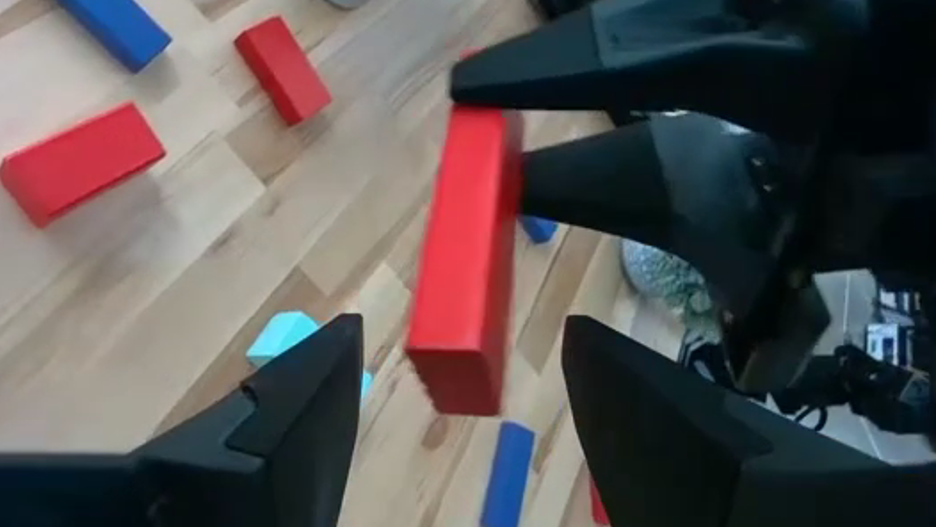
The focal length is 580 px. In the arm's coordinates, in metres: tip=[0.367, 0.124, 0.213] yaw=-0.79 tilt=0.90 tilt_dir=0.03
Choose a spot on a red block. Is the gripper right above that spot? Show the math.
Red block: pixel (467, 257)
Going straight down, the gripper lands at: (473, 344)
Gap right in the image ≈ 0.002 m
Gap up in the image ≈ 0.018 m
Image right, in the arm's axes = (cos(yaw), sin(yaw)) = (cos(-0.79), sin(-0.79)) = (0.704, -0.710)
Image up, in the arm's axes = (-sin(yaw), cos(yaw)) = (0.710, 0.704)
Move = gap right × image right + gap up × image up = 0.002 × (0.704, -0.710) + 0.018 × (0.710, 0.704) = (0.014, 0.011) m
New position = tip + move = (0.367, 0.124) + (0.014, 0.011) = (0.381, 0.135) m
Distance to move = √(0.014² + 0.011²) = 0.018 m
Lined up (within 0.02 m)? 0.018 < 0.02, so yes
